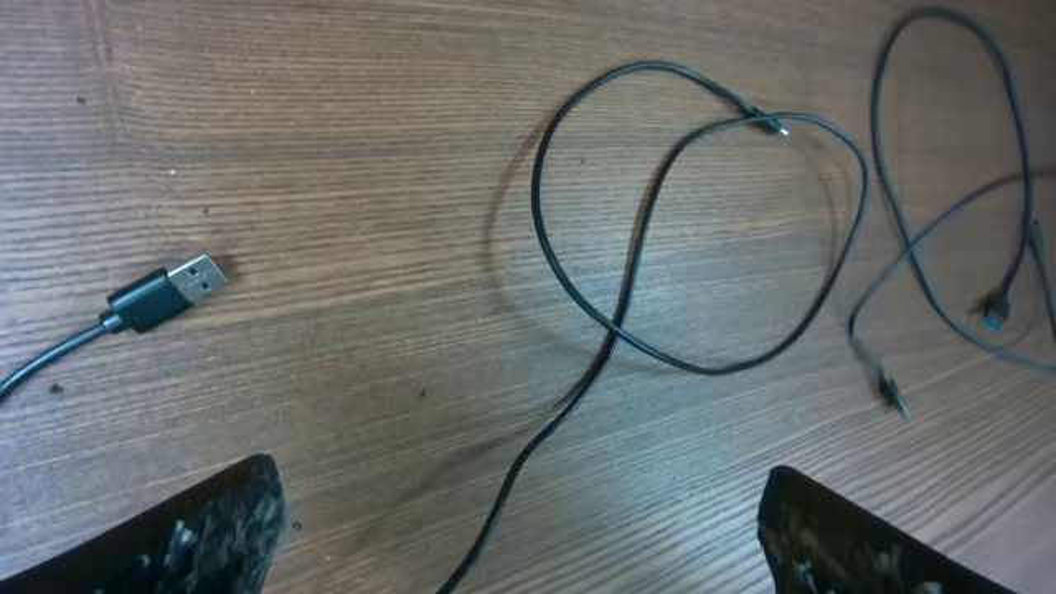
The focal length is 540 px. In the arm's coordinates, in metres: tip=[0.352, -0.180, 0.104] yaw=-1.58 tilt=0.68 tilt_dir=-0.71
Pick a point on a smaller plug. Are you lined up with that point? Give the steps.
Smaller plug: pixel (888, 388)
Where the gripper would land if lowered straight down: (378, 398)
Gap right in the picture ~ 0.346 m
Gap up in the picture ~ -0.014 m
Picture right, in the arm's axes = (cos(yaw), sin(yaw)) = (cos(-1.58), sin(-1.58)) = (-0.009, -1.000)
Picture up, in the arm's axes = (-sin(yaw), cos(yaw)) = (1.000, -0.009)
Move = gap right * picture right + gap up * picture up = 0.346 * (-0.009, -1.000) + (-0.014) * (1.000, -0.009) = (-0.017, -0.346) m
Goal = tip + move = (0.352, -0.180) + (-0.017, -0.346) = (0.335, -0.526) m
Length of the move = sqrt((-0.017)**2 + (-0.346)**2) = 0.346 m
Lined up (within 0.02 m)? 0.346 >= 0.02, so no
